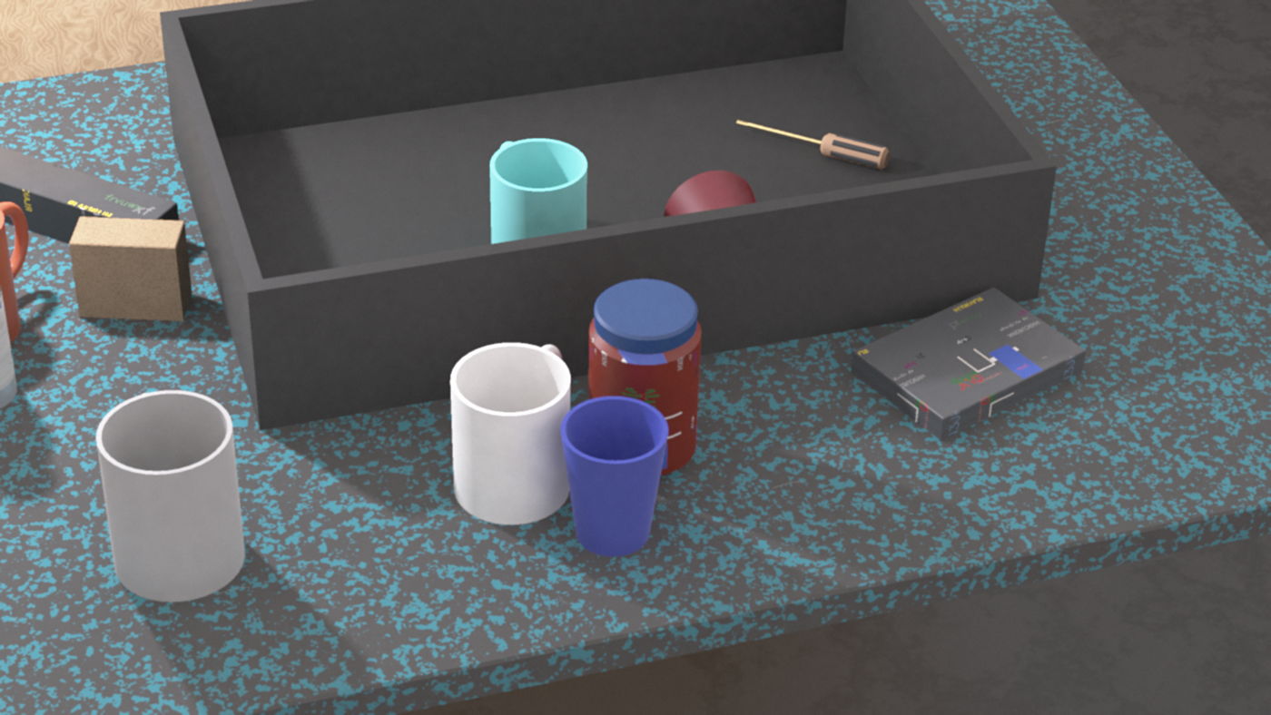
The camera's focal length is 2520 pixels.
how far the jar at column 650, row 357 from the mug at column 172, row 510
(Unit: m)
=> 0.33 meters
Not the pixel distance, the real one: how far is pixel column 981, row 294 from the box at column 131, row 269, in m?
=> Looks like 0.63 meters.
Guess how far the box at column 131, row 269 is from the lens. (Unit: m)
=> About 1.86 meters from the camera.
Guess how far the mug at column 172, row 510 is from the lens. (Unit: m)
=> Close to 1.59 meters.
